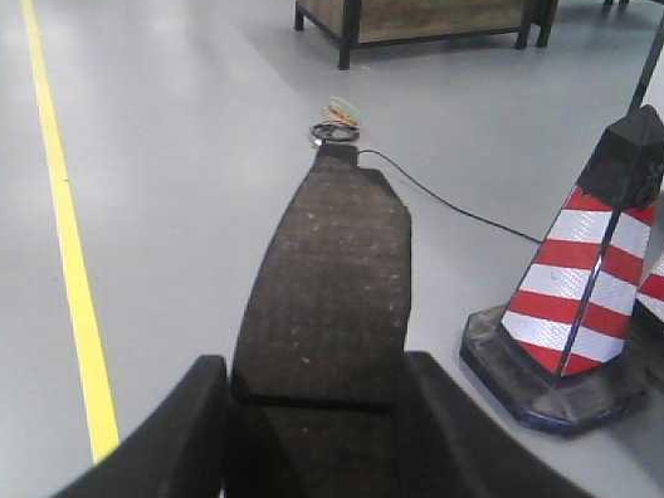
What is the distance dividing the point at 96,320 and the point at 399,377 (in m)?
1.547

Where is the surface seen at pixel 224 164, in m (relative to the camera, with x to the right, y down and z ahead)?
(-0.386, -0.304, 2.203)

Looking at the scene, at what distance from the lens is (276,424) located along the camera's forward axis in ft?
0.382

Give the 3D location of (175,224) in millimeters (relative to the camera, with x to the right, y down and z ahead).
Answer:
(-481, -75, 1887)

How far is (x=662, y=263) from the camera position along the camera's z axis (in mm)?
1517

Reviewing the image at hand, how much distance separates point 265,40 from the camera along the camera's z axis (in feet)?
10.783

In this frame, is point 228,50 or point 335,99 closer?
point 335,99

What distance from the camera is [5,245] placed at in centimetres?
175.2

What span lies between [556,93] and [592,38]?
96.2 cm

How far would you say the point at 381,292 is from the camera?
0.123m

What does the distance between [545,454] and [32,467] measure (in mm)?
1025

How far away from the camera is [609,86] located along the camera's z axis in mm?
3011

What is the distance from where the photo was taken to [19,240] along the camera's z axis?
1772 mm

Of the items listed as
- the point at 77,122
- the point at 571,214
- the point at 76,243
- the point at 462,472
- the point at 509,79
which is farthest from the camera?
the point at 509,79

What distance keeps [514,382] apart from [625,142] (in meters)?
0.565

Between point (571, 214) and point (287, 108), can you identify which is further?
point (287, 108)

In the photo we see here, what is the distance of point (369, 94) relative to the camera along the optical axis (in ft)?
9.131

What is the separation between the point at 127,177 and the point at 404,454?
2.120 meters

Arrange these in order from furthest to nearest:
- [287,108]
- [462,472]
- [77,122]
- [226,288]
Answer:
[287,108] > [77,122] > [226,288] > [462,472]

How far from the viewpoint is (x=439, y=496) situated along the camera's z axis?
9.1cm

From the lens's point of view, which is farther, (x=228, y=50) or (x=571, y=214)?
(x=228, y=50)

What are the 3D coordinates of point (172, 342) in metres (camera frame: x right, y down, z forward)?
(-0.385, 0.227, 1.493)

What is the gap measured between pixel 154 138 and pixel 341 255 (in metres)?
2.335
